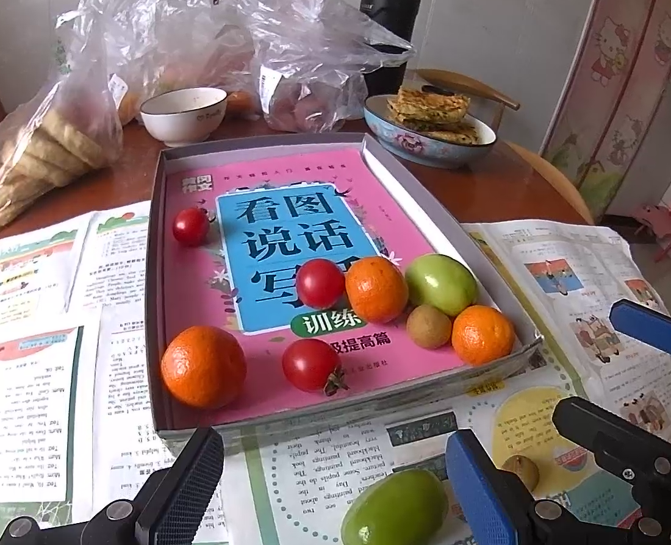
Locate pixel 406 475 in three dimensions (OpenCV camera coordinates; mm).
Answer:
(31, 86, 142)

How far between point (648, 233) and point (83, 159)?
310.6 centimetres

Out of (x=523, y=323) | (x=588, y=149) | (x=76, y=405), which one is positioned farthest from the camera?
(x=588, y=149)

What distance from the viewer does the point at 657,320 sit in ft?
0.463

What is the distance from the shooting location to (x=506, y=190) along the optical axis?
453mm

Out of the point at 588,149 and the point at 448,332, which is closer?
the point at 448,332

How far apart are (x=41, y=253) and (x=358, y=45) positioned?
42.7cm

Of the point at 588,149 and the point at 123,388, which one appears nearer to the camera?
the point at 123,388

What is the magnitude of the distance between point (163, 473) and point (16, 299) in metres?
0.273

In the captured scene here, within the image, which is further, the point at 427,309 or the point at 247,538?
the point at 427,309

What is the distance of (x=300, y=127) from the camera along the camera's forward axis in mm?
477

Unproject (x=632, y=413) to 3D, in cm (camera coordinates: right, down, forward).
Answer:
(24.1, 10.1, 21.7)

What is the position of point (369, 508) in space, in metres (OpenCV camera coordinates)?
(0.014, 0.095, 0.131)

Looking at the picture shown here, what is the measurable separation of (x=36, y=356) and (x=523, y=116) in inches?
67.90

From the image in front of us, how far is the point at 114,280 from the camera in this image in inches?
10.17

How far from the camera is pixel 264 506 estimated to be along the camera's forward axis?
156mm

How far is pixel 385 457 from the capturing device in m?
0.183

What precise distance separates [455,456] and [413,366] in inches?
4.64

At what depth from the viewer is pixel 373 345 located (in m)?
0.226

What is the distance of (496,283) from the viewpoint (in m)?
0.248

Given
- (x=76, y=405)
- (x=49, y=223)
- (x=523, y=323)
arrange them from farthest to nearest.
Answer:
(x=49, y=223)
(x=523, y=323)
(x=76, y=405)

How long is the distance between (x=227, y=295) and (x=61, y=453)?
0.491 feet

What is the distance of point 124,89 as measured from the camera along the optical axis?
42.3 cm
